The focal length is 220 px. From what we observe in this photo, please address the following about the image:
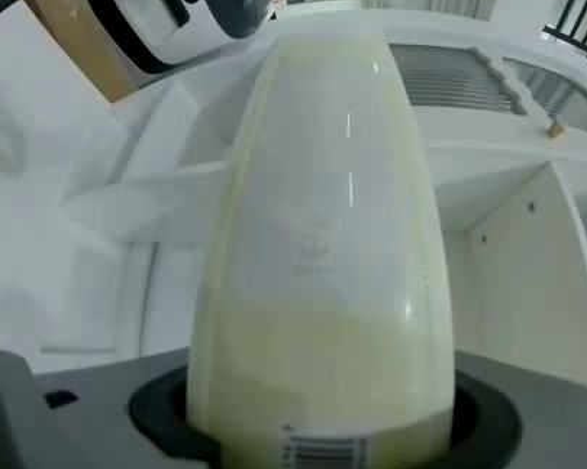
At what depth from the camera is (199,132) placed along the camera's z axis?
1.410 ft

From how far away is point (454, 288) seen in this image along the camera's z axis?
303mm

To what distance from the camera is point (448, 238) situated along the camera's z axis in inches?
12.94

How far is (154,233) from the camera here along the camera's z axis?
16.82 inches

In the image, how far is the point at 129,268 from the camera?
481 mm

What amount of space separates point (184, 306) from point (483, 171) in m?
0.537

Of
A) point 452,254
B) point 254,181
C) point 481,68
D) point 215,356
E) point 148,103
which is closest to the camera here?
point 215,356

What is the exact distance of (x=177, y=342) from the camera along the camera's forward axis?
39.4cm

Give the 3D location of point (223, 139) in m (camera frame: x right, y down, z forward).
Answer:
(-0.176, -0.236, 0.516)

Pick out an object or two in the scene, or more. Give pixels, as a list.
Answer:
- box (322, 262)

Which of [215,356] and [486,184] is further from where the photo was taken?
[486,184]

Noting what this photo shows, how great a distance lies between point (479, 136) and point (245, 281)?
0.237 m

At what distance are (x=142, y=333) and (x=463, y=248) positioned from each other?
2.258 feet

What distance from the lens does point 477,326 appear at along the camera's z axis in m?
0.269

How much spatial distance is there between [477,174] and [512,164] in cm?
4.2

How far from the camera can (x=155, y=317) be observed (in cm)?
43.4

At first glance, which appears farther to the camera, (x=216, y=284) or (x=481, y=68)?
(x=481, y=68)

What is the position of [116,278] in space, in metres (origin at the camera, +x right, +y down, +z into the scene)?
(-0.439, 0.107, 0.465)
